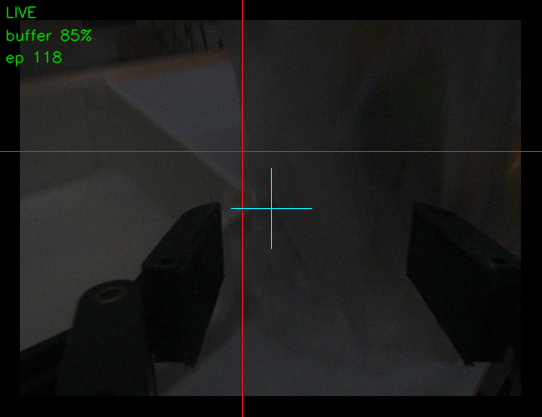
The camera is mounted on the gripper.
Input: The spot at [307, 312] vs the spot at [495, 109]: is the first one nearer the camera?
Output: No
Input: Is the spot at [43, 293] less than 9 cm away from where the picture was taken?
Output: No
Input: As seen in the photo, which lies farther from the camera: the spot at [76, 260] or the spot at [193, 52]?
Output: spot at [193, 52]
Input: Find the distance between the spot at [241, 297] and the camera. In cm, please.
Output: 23.6
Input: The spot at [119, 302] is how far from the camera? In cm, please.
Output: 6.4
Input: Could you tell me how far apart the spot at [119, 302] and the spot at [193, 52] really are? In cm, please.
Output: 191.4
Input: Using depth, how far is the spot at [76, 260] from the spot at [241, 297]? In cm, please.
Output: 11.9
